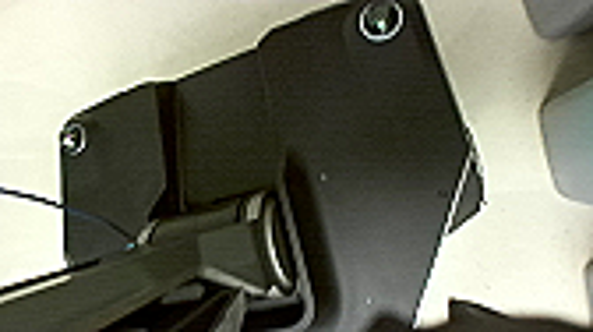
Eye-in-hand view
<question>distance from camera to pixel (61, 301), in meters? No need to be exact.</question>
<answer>Approximately 0.18 m.</answer>
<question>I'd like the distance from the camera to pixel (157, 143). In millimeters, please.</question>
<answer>Approximately 502 mm.</answer>
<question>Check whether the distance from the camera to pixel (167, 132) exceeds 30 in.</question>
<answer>Nope.</answer>
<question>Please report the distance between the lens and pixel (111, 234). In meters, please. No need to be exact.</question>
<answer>Approximately 0.51 m.</answer>
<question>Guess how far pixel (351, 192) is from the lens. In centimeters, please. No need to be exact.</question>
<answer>Approximately 40 cm.</answer>
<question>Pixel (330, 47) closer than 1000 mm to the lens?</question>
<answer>Yep.</answer>
